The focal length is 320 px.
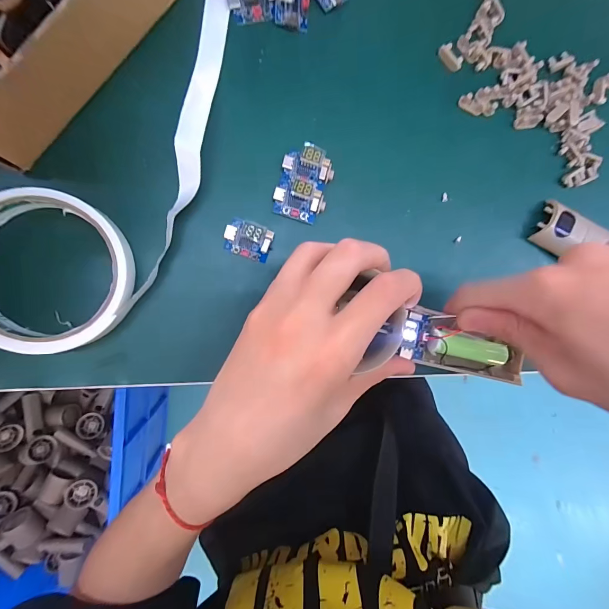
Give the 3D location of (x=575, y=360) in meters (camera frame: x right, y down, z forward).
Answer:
(0.116, 0.024, 0.135)

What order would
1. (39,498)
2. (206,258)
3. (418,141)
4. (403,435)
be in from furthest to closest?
(39,498) → (403,435) → (418,141) → (206,258)

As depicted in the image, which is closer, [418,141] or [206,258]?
[206,258]

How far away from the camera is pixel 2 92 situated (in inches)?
5.68

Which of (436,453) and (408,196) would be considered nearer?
(408,196)

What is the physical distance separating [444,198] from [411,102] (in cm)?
7.2

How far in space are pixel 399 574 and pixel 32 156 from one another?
41.6cm

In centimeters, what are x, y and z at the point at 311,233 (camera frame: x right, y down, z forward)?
(0.5, -4.9, 21.8)

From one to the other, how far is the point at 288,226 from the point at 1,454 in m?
0.88

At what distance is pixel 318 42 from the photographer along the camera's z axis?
0.21 metres

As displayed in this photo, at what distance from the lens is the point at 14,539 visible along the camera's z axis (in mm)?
634

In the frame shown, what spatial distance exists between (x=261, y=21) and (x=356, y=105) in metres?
0.08

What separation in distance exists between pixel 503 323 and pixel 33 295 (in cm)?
29.9

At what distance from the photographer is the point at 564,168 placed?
247 mm

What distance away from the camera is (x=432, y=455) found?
328mm

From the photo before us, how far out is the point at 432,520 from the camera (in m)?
0.32

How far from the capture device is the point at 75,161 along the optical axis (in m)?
0.20

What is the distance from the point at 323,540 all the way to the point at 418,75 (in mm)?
399

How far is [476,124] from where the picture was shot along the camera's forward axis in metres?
0.23

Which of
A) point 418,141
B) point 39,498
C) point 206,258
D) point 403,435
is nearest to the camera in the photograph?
point 206,258

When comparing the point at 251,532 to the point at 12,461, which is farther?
the point at 12,461

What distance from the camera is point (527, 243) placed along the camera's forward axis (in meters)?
0.24

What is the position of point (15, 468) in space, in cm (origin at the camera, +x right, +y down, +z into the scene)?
(-62.2, 35.3, 68.3)
